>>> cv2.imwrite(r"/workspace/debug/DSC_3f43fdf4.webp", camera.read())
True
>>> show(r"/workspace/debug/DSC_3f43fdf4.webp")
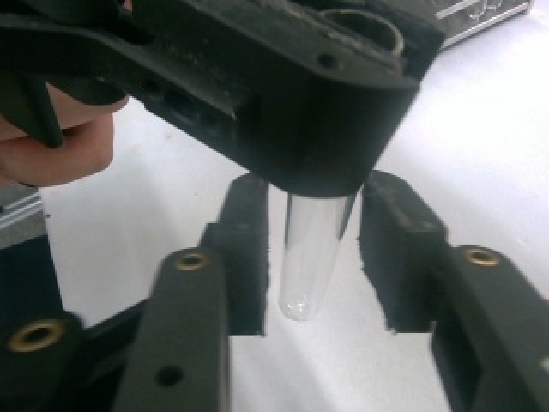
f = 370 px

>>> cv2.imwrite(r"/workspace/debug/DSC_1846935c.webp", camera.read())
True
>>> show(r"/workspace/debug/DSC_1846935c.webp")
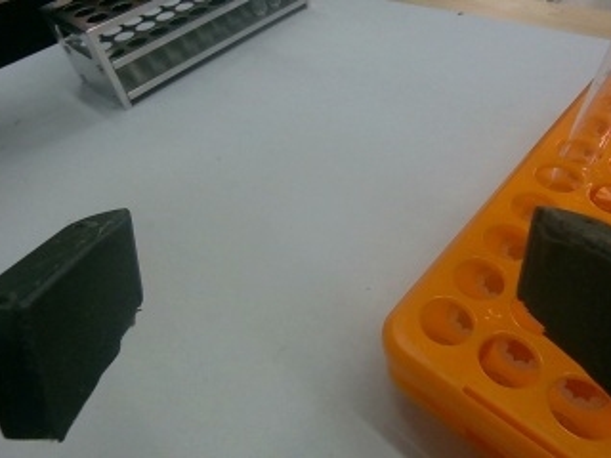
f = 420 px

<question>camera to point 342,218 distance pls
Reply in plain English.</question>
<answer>252 mm or so.</answer>
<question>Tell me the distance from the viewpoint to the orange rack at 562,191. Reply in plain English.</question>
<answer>Estimated at 182 mm.</answer>
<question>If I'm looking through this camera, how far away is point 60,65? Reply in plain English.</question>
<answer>Estimated at 458 mm.</answer>
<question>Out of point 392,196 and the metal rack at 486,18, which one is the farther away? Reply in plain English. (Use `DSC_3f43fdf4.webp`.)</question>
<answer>The metal rack at 486,18 sits farther back.</answer>
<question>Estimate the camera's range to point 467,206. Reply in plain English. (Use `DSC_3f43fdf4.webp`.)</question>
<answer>226 mm, roughly.</answer>
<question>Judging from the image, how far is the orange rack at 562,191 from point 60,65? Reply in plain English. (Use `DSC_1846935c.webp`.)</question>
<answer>My estimate is 505 mm.</answer>
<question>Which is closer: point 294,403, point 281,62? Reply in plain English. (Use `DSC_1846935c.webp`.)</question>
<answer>Going with point 294,403.</answer>
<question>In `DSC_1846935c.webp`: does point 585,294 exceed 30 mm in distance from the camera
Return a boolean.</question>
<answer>true</answer>
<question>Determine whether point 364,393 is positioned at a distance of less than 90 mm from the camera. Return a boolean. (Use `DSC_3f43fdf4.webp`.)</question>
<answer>false</answer>
